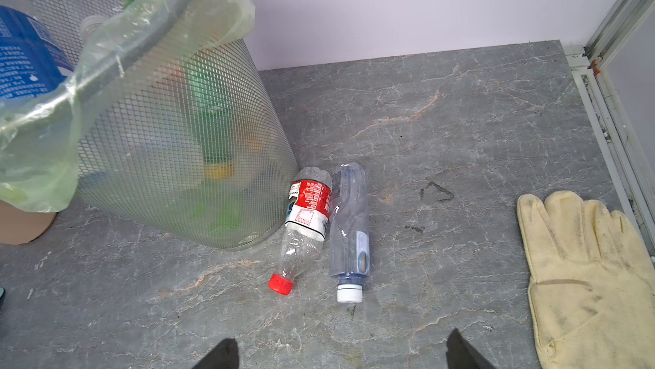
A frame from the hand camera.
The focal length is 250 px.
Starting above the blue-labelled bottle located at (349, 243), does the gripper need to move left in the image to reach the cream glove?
no
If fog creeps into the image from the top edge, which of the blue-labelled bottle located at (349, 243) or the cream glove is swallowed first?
the blue-labelled bottle
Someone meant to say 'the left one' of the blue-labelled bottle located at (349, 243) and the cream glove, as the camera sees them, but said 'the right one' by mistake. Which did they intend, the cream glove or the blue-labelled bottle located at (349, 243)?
the blue-labelled bottle
